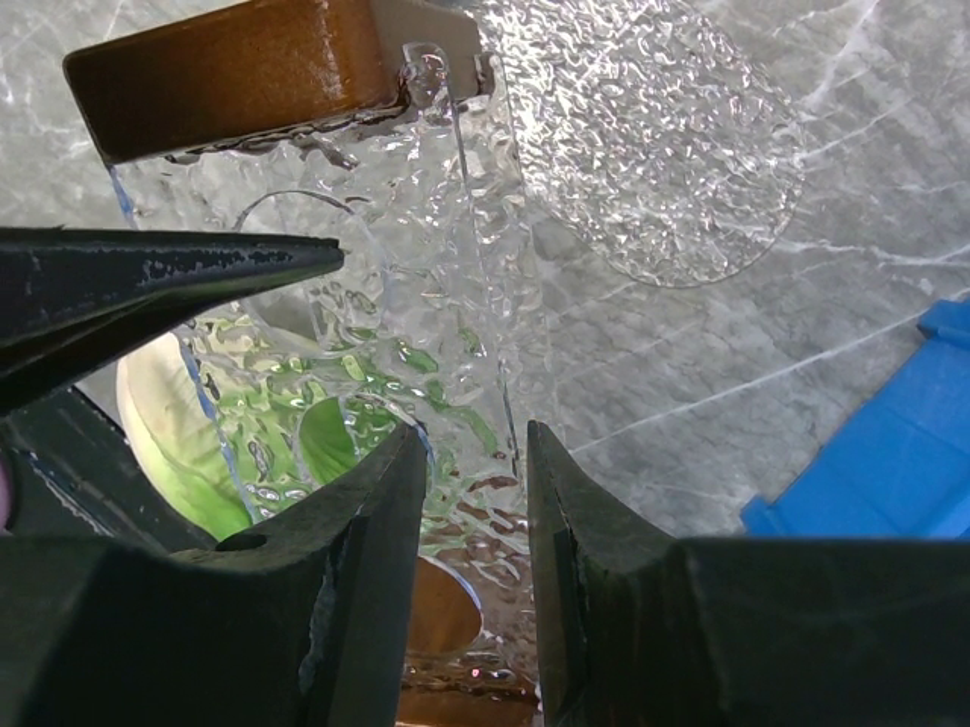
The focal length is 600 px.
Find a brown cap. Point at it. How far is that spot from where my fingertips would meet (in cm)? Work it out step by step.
Where the fingertips would meet: pixel (474, 434), depth ≈ 14.9 cm
Brown cap: pixel (261, 67), depth ≈ 9.3 cm
Forward = object depth − fingertip depth = 9.3 − 14.9 = -5.6 cm
Right of the fingertips ≈ -3.2 cm
Down from the fingertips ≈ -6.5 cm
Straight-line distance = √(forward² + right² + down²) = √((-5.6)² + (-3.2)² + (-6.5)²) = 9.2 cm
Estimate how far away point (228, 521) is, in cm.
27.1
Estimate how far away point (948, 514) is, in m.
0.213
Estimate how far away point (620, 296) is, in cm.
32.1
